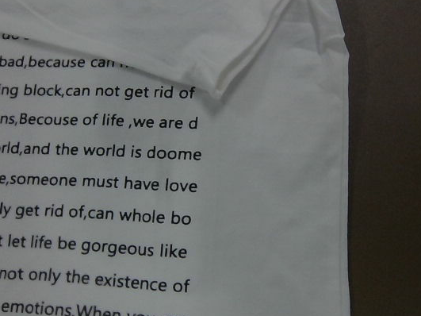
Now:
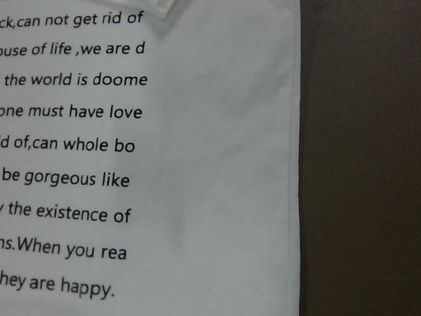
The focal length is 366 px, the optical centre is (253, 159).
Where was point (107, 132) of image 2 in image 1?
[163, 205]
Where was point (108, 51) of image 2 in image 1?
[161, 125]
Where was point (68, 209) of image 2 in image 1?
[127, 278]
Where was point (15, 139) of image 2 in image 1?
[70, 208]
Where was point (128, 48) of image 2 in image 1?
[181, 122]
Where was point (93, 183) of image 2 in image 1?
[151, 253]
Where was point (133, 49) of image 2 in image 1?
[186, 124]
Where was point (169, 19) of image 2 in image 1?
[220, 96]
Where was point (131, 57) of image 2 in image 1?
[184, 132]
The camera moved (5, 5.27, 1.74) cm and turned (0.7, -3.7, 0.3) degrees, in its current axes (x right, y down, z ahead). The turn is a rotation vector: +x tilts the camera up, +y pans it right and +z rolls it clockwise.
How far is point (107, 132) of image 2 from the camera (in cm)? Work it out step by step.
Same point in image 1: (163, 205)
Lens distortion: small
Without the rotation = (163, 205) rotated by (-0.7, 3.7, -0.3) degrees = (188, 209)
Disparity in x = 188 − 107 = 81 px
Pixels from centre = 188 − 253 = -65 px
Depth = (focal length × move right − pixels from centre × move ahead) / disparity = (366 × 5 − (-65) × 1.74) / 81 = (1830 − (-113.1)) / 81 = 1943.1 / 81 = 24.0 cm
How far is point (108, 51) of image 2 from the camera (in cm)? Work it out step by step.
Same point in image 1: (161, 125)
Lens distortion: small
Without the rotation = (161, 125) rotated by (-0.7, 3.7, -0.3) degrees = (186, 130)
Disparity in y = 130 − 51 = 79 px
Pixels from centre = 130 − 159 = -29 px
Depth = (focal length × move down − pixels from centre × move ahead) / disparity = (366 × 5.27 − (-29) × 1.74) / 79 = (1928.82 − (-50.46)) / 79 = 1979.28 / 79 = 25.1 cm
